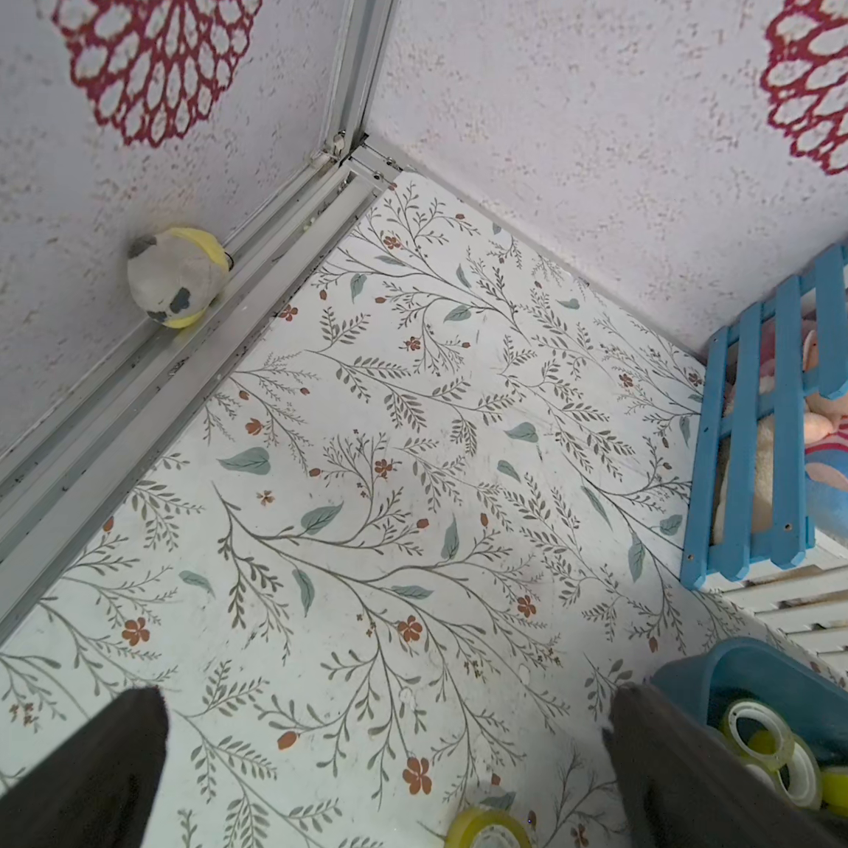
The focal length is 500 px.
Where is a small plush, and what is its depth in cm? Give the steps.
Position in the image: (177, 277)
Opposite edges: (146, 313), (203, 230)
Apparent span = sqrt((203 - 146)**2 + (313 - 230)**2) = 101 px
True span ~ 7.2 cm
Depth = focal length * true span / apparent span = 500 * 7.2 / 101 = 35.6 cm
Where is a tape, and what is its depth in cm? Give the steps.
Position in the image: (457, 835)
Opposite edges: (445, 843), (532, 843)
Apparent span = 532 - 445 = 87 px
True span ~ 5.0 cm
Depth = focal length * true span / apparent span = 500 * 5.0 / 87 = 28.7 cm
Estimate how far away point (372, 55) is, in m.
0.475
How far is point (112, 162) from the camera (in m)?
0.295
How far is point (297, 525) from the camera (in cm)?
32.5
